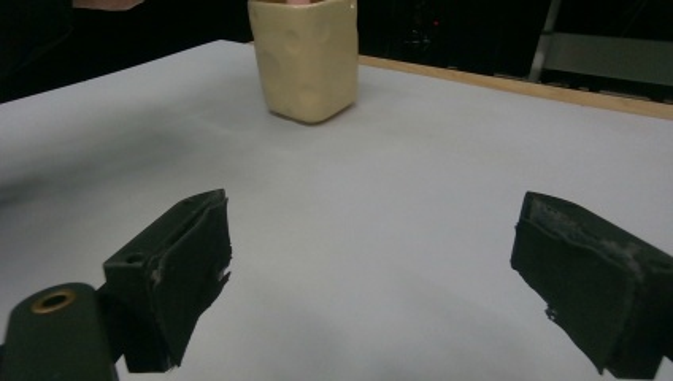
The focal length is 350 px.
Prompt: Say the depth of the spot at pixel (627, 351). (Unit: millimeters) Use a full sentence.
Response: The spot at pixel (627, 351) is at a depth of 63 millimeters.

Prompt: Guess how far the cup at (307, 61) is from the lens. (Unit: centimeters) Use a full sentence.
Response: The estimated depth of the cup at (307, 61) from the camera is 30.4 centimeters.

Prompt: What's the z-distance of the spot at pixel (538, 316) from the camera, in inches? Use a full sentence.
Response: The spot at pixel (538, 316) is at a depth of 6.8 inches.

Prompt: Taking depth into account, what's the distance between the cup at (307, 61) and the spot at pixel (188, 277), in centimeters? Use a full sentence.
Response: The actual distance between the cup at (307, 61) and the spot at pixel (188, 277) is close to 26.6 centimeters.

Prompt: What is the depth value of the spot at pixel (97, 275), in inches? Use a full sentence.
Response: From where the picture was taken, the spot at pixel (97, 275) is about 8.2 inches away.

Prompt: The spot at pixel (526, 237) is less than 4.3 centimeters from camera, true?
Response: No.

